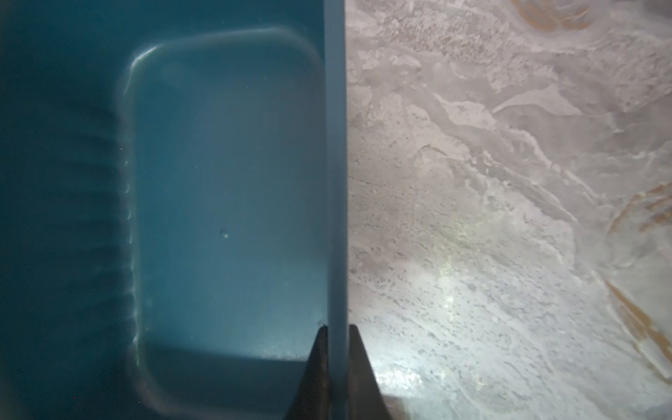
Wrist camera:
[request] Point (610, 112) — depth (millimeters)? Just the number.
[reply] 111
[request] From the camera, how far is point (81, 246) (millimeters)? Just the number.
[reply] 133
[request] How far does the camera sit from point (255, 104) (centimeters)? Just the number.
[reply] 13.5
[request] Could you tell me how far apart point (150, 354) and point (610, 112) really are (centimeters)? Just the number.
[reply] 28.9
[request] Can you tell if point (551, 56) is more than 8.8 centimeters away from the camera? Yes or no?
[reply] yes
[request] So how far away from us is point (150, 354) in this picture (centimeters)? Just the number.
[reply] 15.6
